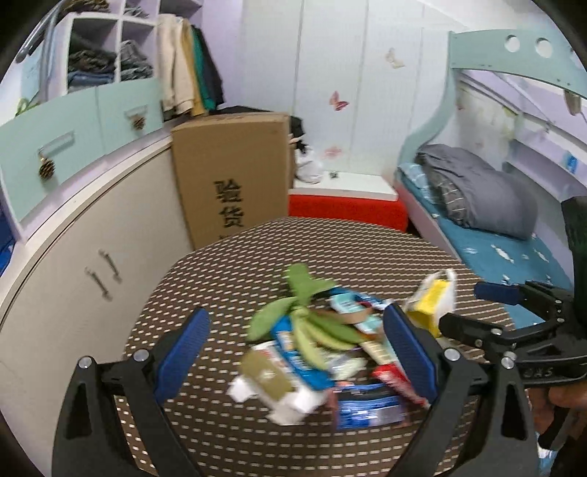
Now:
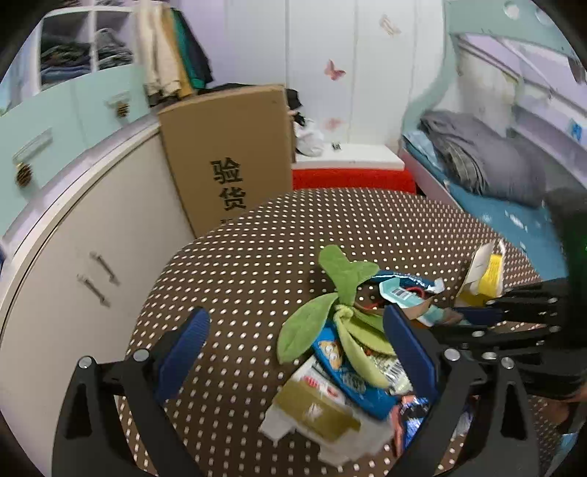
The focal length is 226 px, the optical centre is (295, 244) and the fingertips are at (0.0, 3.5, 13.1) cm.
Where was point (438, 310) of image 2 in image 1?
[377, 321]
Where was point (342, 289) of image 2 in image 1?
[301, 293]
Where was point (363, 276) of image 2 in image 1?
[320, 288]
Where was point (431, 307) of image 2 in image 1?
[370, 318]
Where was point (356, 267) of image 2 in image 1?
[316, 281]
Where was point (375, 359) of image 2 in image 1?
[323, 351]
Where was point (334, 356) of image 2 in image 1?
[288, 342]
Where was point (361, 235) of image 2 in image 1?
[332, 258]
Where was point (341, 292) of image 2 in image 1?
[300, 297]
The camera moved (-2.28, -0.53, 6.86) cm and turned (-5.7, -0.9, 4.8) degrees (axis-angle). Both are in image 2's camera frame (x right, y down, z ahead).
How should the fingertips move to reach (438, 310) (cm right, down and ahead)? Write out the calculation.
Match in image 1: (377, 321)
Lens distortion: too large to triangulate
Estimated depth ≈ 16.0 cm
Right of the camera ≈ 12.3 cm
Down from the camera ≈ 5.6 cm
From the fingertips = (right, down, depth) - fingertips = (12.3, 5.6, 16.0) - (0.0, 3.5, 13.1) = (12.3, 2.1, 2.9) cm
Would closing now pinch that exact spot? no
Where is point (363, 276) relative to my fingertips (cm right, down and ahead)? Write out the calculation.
Match in image 1: (320, 288)
Lens distortion: small
With the camera's turn undone = (320, 288) rotated by (5.7, 0.9, -4.8) degrees = (326, 263)
Parallax in x = 326 - 363 = -37 px
Pixels from centre = 326 - 295 = 31 px
Depth = (focal length * move right - pixels from centre * move ahead) / parallax = (226 * (-2.28) - 31 * 6.86) / (-37) = (-515.28 - 212.66) / (-37) = -727.94 / (-37) = 19.7 cm
Right of the camera ≈ 6.2 cm
Down from the camera ≈ 2.9 cm
From the fingertips = (right, down, depth) - fingertips = (6.2, 2.9, 19.7) - (0.0, 3.5, 13.1) = (6.2, -0.6, 6.6) cm
Would closing now pinch that exact spot? no
